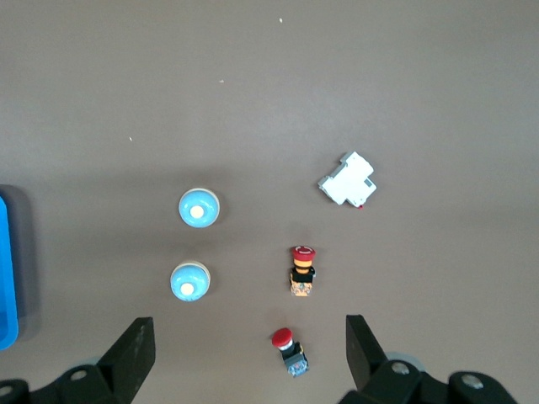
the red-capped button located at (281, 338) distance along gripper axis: 37 cm.
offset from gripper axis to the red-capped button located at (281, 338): 3 cm to the right; 21 cm down.
